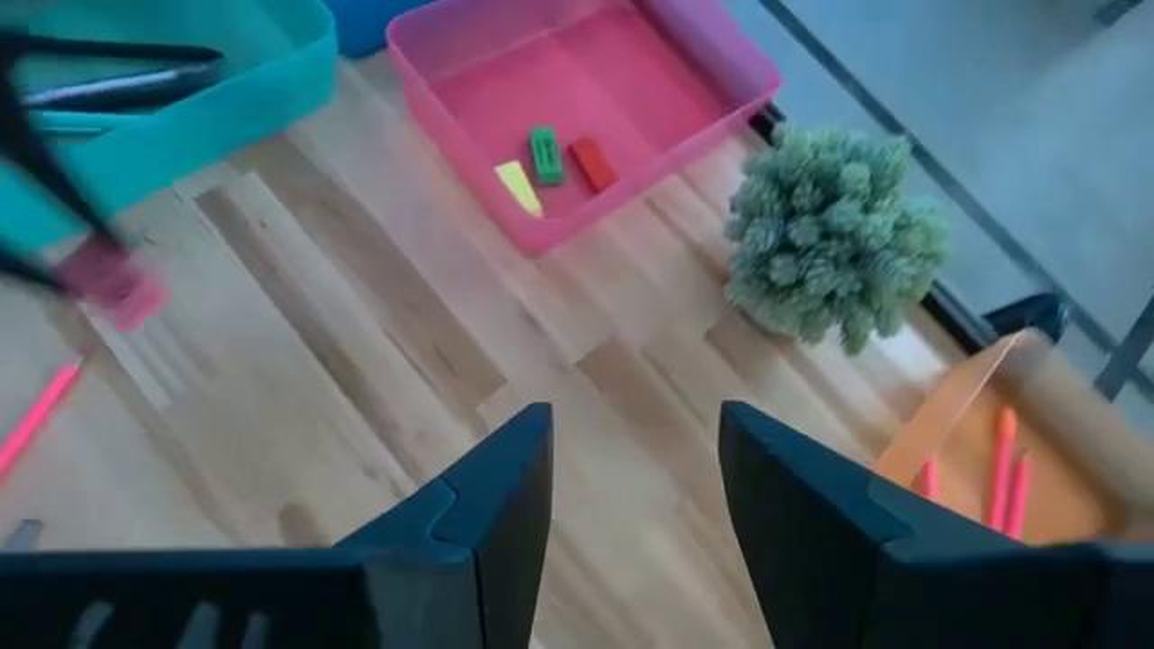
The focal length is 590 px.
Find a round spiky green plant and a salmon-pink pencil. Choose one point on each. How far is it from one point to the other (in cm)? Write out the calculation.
Round spiky green plant: at (839, 255), depth: about 36.0 cm
Salmon-pink pencil: at (1007, 422), depth: about 47.7 cm
Difference in the image plane: about 22.7 cm
Depth difference = 47.7 - 36.0 = 11.7 cm
Total distance = sqrt(difference in the image plane^2 + depth difference^2) = sqrt(22.7^2 + 11.7^2) = 25.5 cm
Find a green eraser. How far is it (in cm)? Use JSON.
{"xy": [543, 137], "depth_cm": 46.3}
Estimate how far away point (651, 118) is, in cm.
50.5
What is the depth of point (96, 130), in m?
0.385
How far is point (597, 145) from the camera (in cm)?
48.3
